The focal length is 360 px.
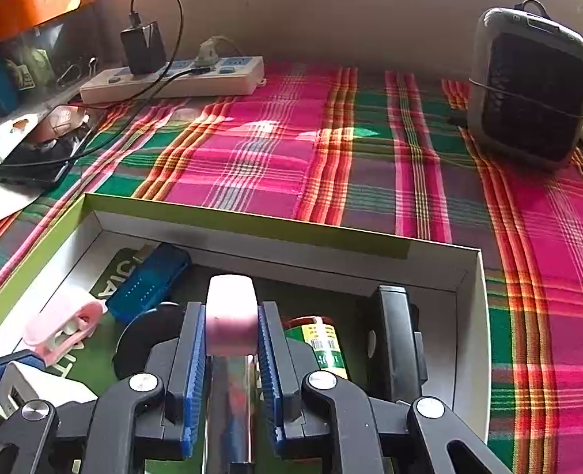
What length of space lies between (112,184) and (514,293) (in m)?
0.308

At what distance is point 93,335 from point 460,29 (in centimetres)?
51.8

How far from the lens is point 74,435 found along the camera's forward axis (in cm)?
5.9

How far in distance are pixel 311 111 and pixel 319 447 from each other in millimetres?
327

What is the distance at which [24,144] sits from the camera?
0.284 meters

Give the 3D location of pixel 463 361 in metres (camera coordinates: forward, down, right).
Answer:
(0.148, 0.058, 0.084)

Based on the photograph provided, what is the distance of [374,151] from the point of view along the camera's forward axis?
0.289m

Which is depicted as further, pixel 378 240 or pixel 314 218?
pixel 314 218

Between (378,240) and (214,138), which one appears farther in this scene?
(214,138)

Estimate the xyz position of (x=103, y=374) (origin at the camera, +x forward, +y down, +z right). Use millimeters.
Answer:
(153, 72, -93)

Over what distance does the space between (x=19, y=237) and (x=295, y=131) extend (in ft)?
0.860

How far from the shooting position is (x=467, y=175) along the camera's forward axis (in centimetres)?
26.5

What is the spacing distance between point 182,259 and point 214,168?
11.1 cm

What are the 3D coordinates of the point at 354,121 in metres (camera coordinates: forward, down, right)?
(0.329, -0.110, 0.064)

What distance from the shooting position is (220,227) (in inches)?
7.60

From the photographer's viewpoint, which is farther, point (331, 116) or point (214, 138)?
point (331, 116)

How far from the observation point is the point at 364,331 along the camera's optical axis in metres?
0.170

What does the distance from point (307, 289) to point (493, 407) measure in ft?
0.396

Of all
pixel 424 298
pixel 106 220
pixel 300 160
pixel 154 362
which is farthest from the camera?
pixel 300 160

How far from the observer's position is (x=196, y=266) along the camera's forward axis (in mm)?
203

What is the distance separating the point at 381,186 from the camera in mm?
256

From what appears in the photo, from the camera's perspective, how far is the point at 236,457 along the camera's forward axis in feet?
0.394

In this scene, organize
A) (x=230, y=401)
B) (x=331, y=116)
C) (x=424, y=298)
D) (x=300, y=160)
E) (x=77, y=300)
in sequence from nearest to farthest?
(x=230, y=401), (x=77, y=300), (x=424, y=298), (x=300, y=160), (x=331, y=116)
